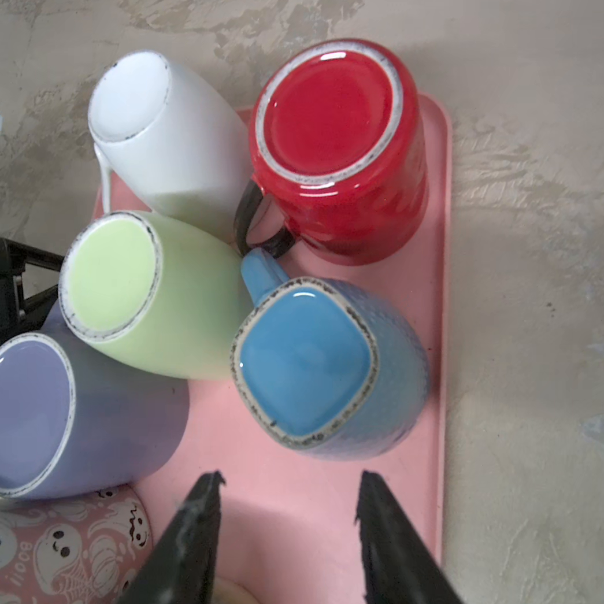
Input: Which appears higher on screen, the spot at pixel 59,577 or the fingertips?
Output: The fingertips.
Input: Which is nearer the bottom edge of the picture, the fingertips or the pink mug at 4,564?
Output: The pink mug at 4,564.
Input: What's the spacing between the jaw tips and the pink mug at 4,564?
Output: 15.8 centimeters.
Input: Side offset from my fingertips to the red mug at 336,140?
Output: Right by 2.4 centimeters.
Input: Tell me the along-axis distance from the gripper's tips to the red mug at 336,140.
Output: 12.1 centimeters.
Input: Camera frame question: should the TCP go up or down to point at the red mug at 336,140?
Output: Up.
